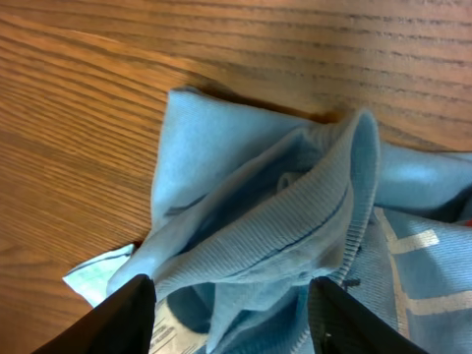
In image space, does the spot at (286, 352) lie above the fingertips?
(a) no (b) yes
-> a
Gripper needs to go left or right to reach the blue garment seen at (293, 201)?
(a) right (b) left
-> a
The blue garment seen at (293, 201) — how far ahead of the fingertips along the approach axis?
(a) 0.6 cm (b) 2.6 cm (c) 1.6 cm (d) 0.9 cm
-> b
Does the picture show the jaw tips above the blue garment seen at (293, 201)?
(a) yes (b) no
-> b
